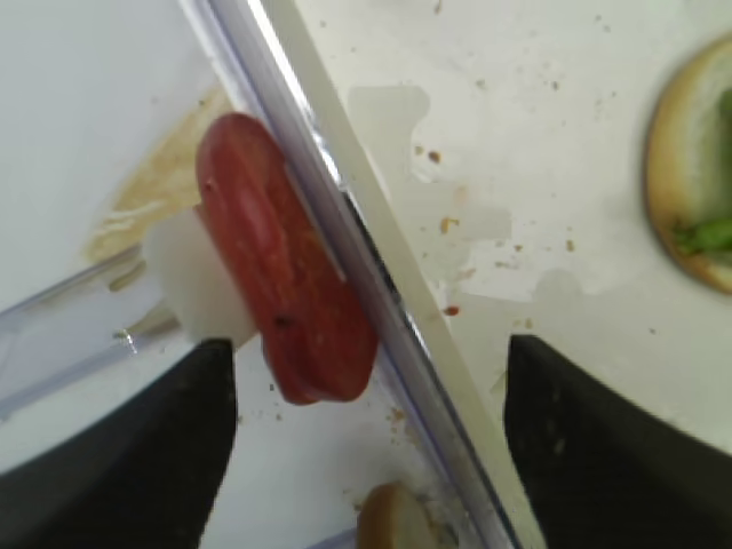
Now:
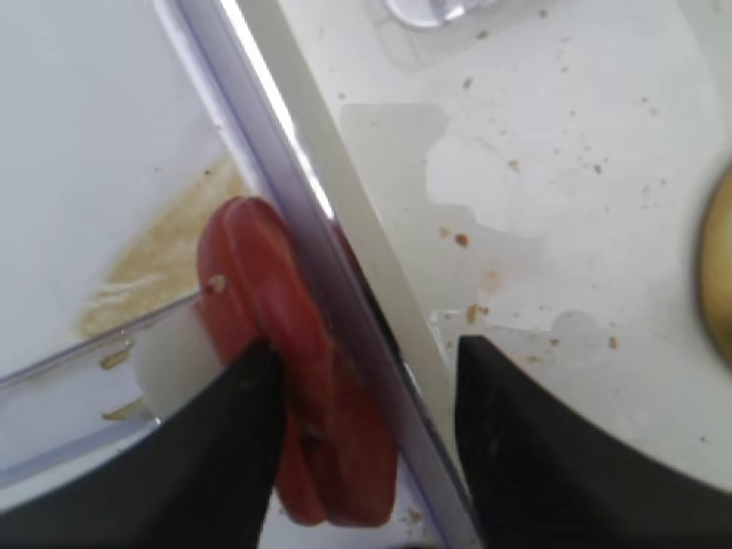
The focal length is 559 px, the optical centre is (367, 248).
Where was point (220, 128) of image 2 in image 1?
[212, 59]
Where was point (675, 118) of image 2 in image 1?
[622, 36]
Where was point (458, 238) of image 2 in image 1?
[431, 155]
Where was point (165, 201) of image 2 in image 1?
[162, 131]
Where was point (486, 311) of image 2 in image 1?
[457, 222]
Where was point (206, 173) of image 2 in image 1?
[200, 103]
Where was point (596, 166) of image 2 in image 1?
[554, 82]
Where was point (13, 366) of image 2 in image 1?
[27, 292]
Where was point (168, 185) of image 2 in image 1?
[165, 116]
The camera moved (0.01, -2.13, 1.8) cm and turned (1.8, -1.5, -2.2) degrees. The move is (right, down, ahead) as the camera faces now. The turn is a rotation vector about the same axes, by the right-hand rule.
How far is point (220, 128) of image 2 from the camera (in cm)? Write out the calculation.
Match in image 1: (212, 59)
Lens distortion: small
With the camera's turn undone = (212, 59) rotated by (-1.8, 1.5, 2.2) degrees = (236, 74)
Shift in y = 74 - 128 = -54 px
Pixels from centre = 74 - 248 = -174 px
Depth = (focal length * move down - pixels from centre * move ahead) / shift = (559 * (-2.13) - (-174) * 1.8) / (-54) = (-1190.67 - (-313.2)) / (-54) = -877.47 / (-54) = 16.2 cm
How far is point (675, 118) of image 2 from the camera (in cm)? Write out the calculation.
Match in image 1: (622, 36)
Lens distortion: small
With the camera's turn undone = (622, 36) rotated by (-1.8, 1.5, 2.2) degrees = (645, 64)
Shift in y = 64 - 118 = -54 px
Pixels from centre = 64 - 248 = -184 px
Depth = (focal length * move down - pixels from centre * move ahead) / shift = (559 * (-2.13) - (-184) * 1.8) / (-54) = (-1190.67 - (-331.2)) / (-54) = -859.47 / (-54) = 15.9 cm
